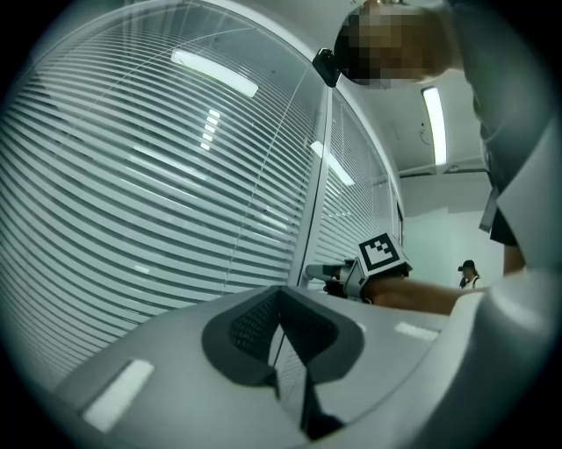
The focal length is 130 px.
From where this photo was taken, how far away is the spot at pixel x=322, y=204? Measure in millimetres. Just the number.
369
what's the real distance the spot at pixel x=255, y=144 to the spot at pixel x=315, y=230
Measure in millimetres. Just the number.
264
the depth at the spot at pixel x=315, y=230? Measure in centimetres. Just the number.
34.4
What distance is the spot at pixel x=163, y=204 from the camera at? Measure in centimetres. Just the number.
17.4
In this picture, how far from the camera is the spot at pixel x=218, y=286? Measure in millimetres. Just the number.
217
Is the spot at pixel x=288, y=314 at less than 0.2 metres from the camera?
Yes.
